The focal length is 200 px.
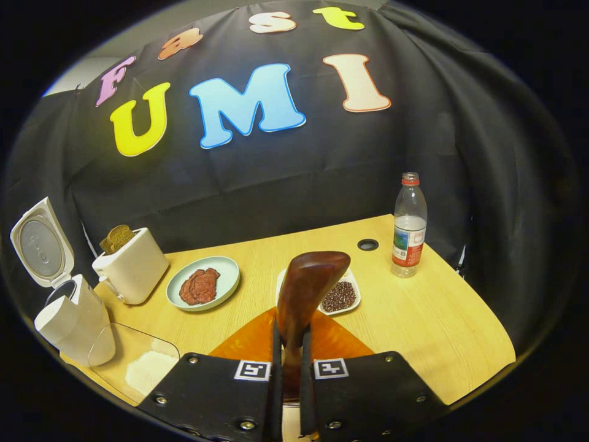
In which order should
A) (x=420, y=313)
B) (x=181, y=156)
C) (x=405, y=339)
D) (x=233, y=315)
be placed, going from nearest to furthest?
1. (x=405, y=339)
2. (x=420, y=313)
3. (x=233, y=315)
4. (x=181, y=156)

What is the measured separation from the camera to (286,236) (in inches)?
24.54

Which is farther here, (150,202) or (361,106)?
(150,202)

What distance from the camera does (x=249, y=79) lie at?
19.17 inches

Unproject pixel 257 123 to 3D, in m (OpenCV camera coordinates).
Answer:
(-0.114, -0.354, 0.551)

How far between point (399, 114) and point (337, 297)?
66.9cm

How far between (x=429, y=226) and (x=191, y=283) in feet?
2.48

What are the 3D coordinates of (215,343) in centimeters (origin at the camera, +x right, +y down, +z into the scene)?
(-13.9, 24.5, 26.1)

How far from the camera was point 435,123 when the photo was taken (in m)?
0.45

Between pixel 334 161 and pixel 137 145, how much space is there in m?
0.77

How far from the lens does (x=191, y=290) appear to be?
0.39 metres

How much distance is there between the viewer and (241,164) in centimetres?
60.3

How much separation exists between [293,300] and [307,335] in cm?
3.3

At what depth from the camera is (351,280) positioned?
36.4cm

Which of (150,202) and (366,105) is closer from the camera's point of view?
(366,105)

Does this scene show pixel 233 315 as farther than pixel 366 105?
No

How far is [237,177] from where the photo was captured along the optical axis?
2.028 feet

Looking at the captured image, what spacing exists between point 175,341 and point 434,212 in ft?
2.71

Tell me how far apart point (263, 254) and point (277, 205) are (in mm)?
203

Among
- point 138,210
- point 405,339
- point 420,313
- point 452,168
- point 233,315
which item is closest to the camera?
point 405,339

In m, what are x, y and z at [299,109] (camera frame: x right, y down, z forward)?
(0.019, -0.402, 0.533)

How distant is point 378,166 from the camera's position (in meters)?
0.60

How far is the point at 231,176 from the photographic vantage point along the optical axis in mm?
617
